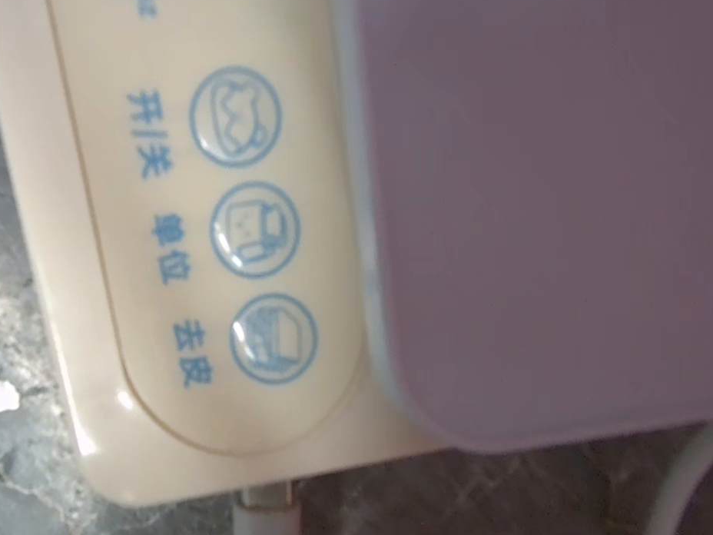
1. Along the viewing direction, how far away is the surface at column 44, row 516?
0.086 meters
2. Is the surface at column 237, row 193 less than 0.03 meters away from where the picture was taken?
nope
